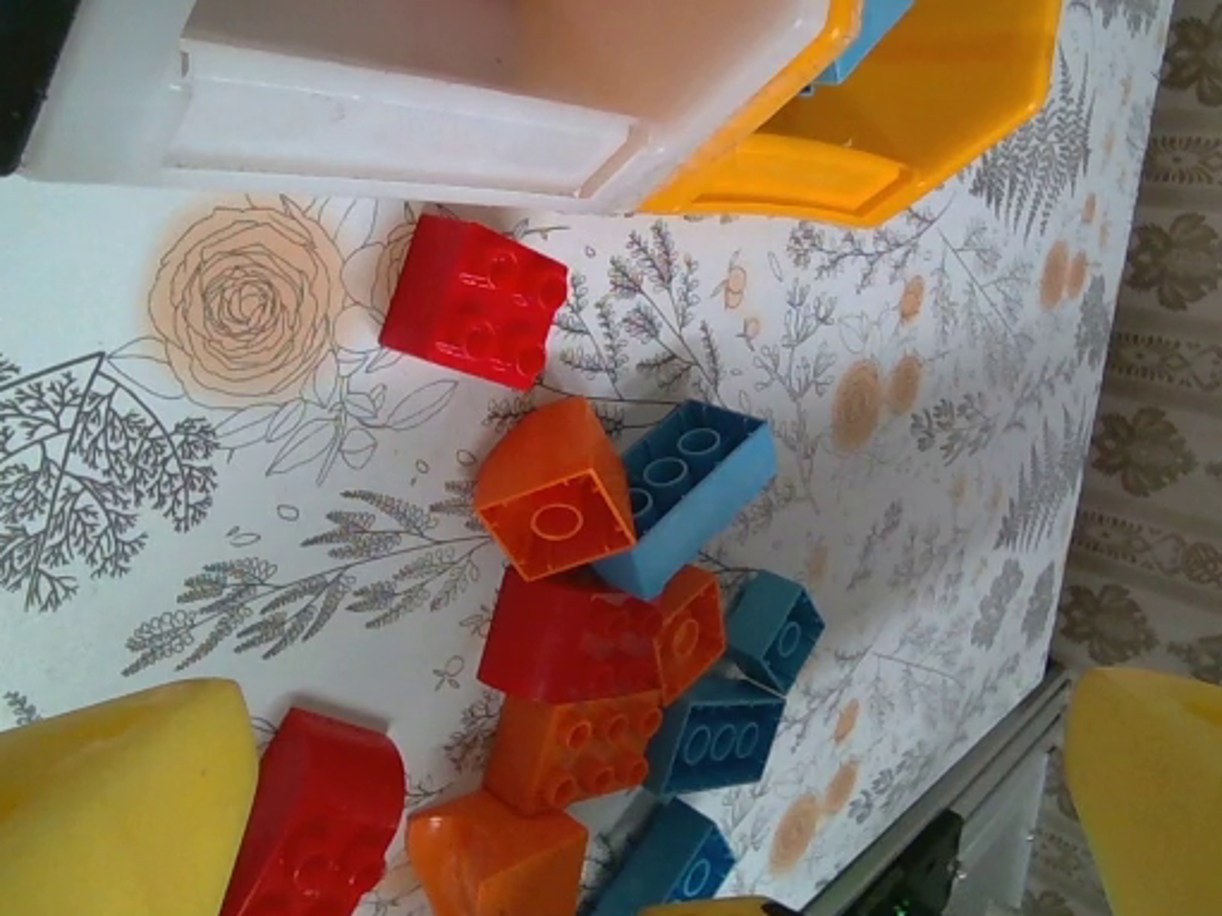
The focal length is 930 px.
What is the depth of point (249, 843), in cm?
19.8
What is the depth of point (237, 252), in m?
0.182
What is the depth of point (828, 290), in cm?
34.9
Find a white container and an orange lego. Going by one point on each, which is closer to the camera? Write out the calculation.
White container: pixel (515, 108), depth ≈ 17.1 cm
Orange lego: pixel (563, 754), depth ≈ 25.8 cm
Compare the depths: 17.1 < 25.8
Answer: white container
